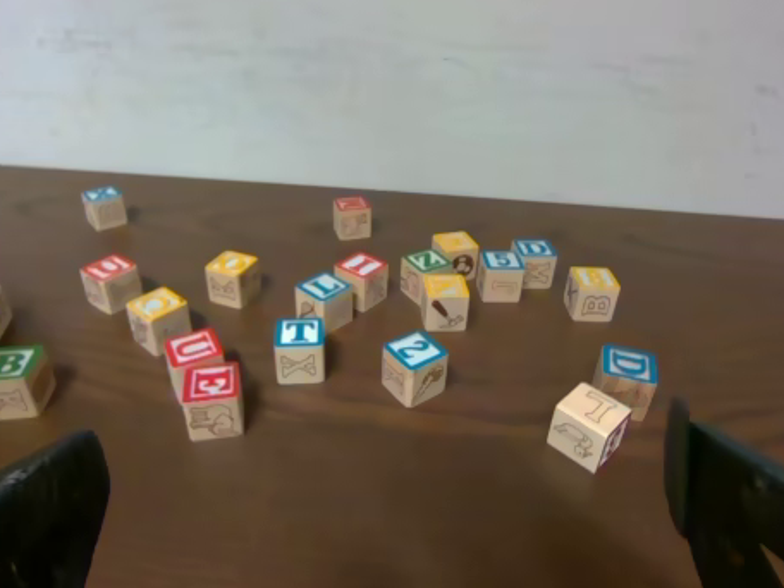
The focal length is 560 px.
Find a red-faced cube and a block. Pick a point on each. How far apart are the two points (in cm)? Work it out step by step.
Red-faced cube: at (361, 270), depth ≈ 41.5 cm
Block: at (415, 356), depth ≈ 33.4 cm
Gap in the image plane ≈ 6.3 cm
Depth gap = 41.5 - 33.4 = 8.1 cm
Straight-line distance = √(gap in the image plane² + depth gap²) = √(6.3² + 8.1²) = 10.3 cm
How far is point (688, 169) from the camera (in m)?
0.58
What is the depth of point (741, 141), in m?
0.56
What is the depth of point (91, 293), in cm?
41.3
